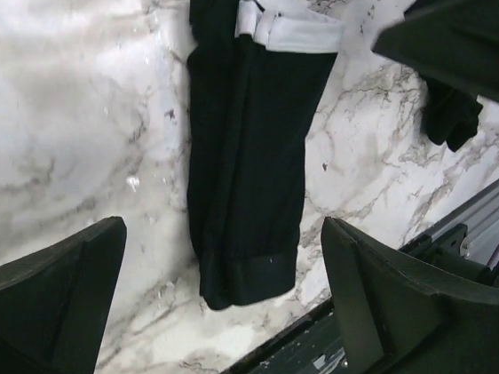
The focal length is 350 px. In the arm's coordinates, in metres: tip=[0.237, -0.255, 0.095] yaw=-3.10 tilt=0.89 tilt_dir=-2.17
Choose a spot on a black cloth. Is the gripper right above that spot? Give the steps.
Black cloth: at (256, 95)
Spot straight below the gripper: (147, 191)
Gap right in the picture ≈ 0.056 m
Gap up in the picture ≈ 0.058 m
Picture right, in the arm's axes = (cos(yaw), sin(yaw)) = (cos(-3.10), sin(-3.10)) = (-0.999, -0.042)
Picture up, in the arm's axes = (-sin(yaw), cos(yaw)) = (0.042, -0.999)
Move = gap right × picture right + gap up × picture up = 0.056 × (-0.999, -0.042) + 0.058 × (0.042, -0.999) = (-0.054, -0.060) m
Goal = tip + move = (0.237, -0.255) + (-0.054, -0.060) = (0.183, -0.315) m
Distance to move = √((-0.054)² + (-0.060)²) = 0.081 m
Lined up (within 0.02 m)? 0.081 ≥ 0.02, so no
